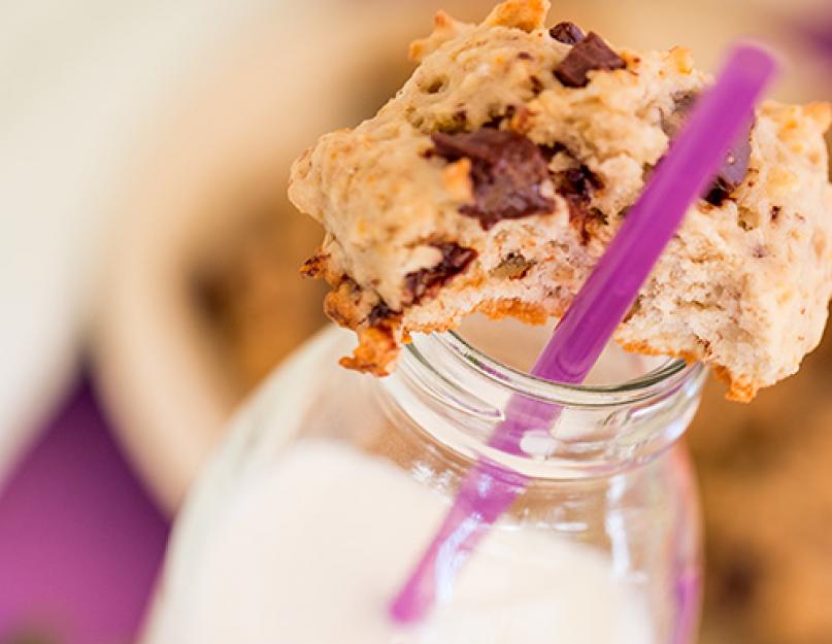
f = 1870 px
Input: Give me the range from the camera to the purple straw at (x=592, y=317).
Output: roughly 26.5 centimeters
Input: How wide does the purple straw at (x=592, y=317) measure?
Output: roughly 0.7 centimeters
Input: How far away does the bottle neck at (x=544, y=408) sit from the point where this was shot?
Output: roughly 28.8 centimeters
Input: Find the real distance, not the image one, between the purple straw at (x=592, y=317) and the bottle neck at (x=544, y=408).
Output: roughly 2.7 centimeters
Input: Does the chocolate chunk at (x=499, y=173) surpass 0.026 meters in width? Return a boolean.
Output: false
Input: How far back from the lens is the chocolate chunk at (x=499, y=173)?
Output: roughly 25.4 centimeters
